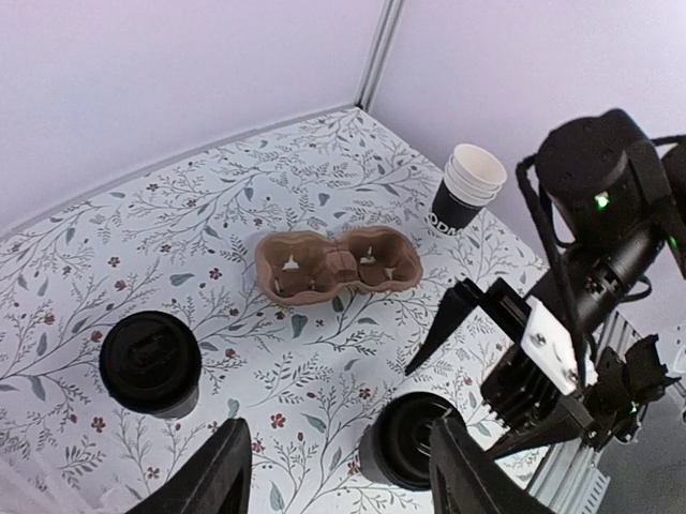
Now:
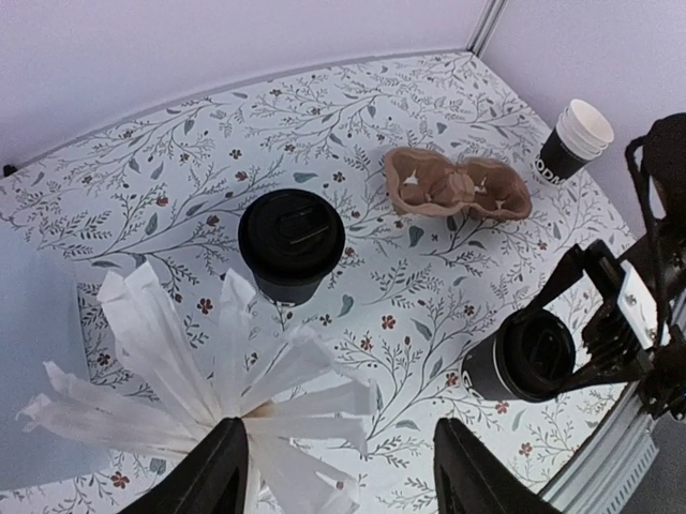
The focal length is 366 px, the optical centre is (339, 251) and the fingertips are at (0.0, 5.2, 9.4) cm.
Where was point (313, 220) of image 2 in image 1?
[163, 344]
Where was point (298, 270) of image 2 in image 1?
[155, 399]
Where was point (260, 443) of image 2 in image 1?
out of view
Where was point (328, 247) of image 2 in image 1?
[183, 370]
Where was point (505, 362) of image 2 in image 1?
[382, 452]
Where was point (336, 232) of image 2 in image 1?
[187, 353]
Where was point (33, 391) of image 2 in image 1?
out of view
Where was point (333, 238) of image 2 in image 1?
[186, 359]
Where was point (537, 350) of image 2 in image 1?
[413, 441]
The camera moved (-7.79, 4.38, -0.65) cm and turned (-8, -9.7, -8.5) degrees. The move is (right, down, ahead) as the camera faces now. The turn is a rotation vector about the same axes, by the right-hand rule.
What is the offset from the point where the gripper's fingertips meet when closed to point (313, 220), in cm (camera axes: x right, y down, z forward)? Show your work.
In image 1: (163, 344)
Lens distortion: too large to triangulate
Depth by eye ≈ 29.5 cm
Right of the camera = (x - centre x) * depth / focal length = (313 - 339) * 29.5 / 366 = -2.1 cm
Down from the camera = (y - centre y) * depth / focal length = (220 - 251) * 29.5 / 366 = -2.5 cm
From the fingertips = (right, down, depth) - fingertips = (-2.1, -2.5, 29.5) - (0.0, 5.2, 9.4) = (-2.1, -7.7, 20.1) cm
If I closed now, would that point be between the fingertips? no
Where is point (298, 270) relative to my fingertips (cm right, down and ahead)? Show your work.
In image 1: (155, 399)
Lens distortion: too large to triangulate
Depth by eye ≈ 27.9 cm
Right of the camera = (x - centre x) * depth / focal length = (298 - 339) * 27.9 / 366 = -3.1 cm
Down from the camera = (y - centre y) * depth / focal length = (270 - 251) * 27.9 / 366 = 1.4 cm
From the fingertips = (right, down, depth) - fingertips = (-3.1, 1.4, 27.9) - (0.0, 5.2, 9.4) = (-3.1, -3.8, 18.5) cm
If I closed now, would that point be between the fingertips? no
